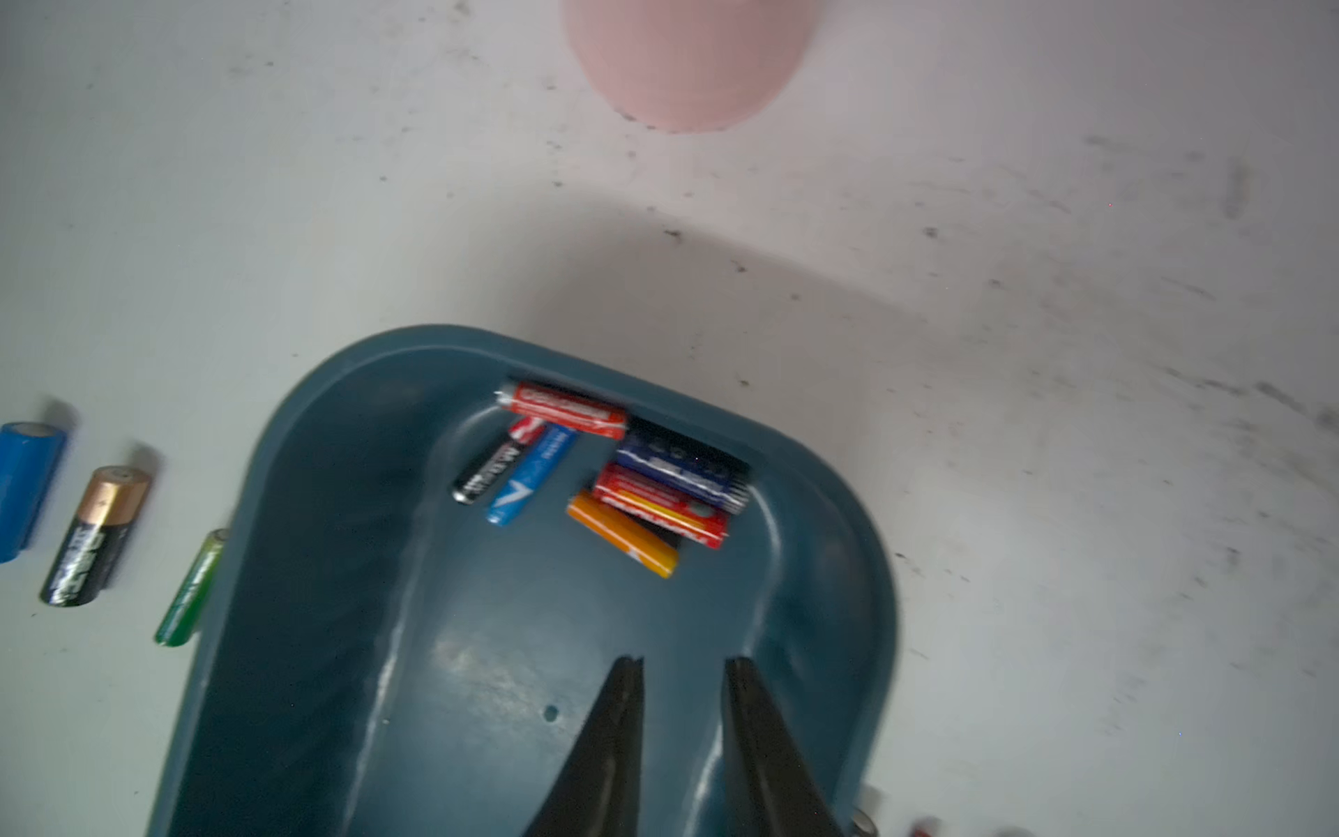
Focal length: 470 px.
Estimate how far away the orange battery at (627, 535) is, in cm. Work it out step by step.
Actual size ≈ 4.3 cm
Edges: (573, 499), (675, 567)
Size in pixels = √((675 - 573)² + (567 - 499)²) = 123 px
Depth = focal length × actual size / size in pixels = 470 × 4.3 / 123 = 16.4 cm
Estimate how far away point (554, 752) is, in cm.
17.6
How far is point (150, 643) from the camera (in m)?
0.176
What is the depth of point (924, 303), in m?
0.173
